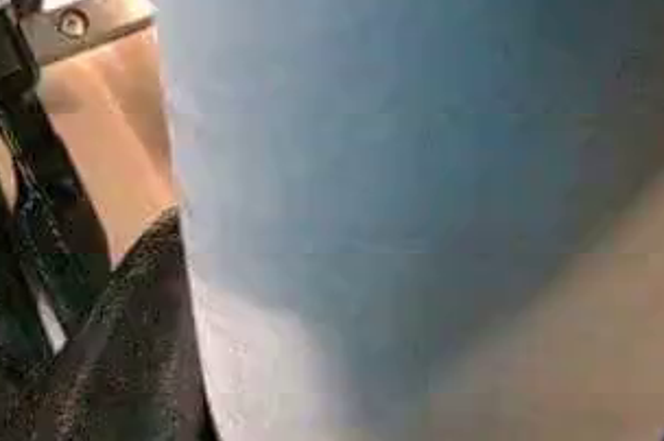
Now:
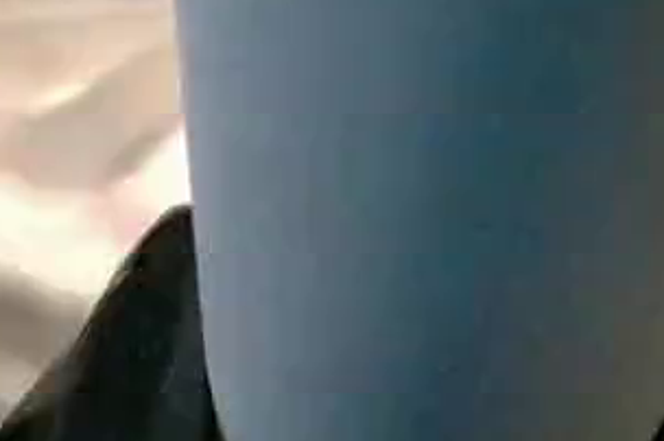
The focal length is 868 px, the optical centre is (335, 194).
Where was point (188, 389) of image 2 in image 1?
on the gripper
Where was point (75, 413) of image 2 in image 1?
on the gripper
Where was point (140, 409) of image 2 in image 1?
on the gripper
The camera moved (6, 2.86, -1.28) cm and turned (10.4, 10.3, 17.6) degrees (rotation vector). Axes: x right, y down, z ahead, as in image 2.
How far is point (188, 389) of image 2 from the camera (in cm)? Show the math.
In image 1: it moves with the camera, so can't triangulate
Depth ≈ 7.0 cm
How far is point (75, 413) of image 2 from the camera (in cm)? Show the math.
In image 1: it moves with the camera, so can't triangulate
Depth ≈ 6.6 cm
